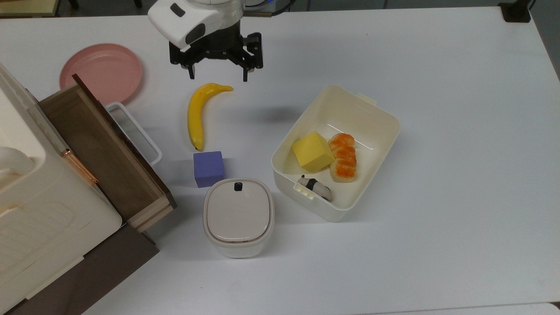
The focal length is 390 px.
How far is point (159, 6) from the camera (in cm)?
49.3
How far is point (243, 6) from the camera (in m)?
0.53
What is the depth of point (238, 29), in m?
0.57
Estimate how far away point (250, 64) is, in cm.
65.5
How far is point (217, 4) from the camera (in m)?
0.48
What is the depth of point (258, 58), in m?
0.63
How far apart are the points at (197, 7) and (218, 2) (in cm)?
2.8
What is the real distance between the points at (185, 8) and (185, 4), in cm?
0.5
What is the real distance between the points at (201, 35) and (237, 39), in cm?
8.8
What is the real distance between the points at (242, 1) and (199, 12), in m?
0.06
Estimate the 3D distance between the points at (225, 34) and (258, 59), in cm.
9.7
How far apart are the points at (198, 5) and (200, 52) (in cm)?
13.2
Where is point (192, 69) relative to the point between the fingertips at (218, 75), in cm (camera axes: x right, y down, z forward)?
-4.1, -0.5, -2.4
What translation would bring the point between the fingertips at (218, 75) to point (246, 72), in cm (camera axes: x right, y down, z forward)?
5.1, 0.0, -2.6
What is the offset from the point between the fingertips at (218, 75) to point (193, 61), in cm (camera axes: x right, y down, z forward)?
-3.0, -0.9, -6.6
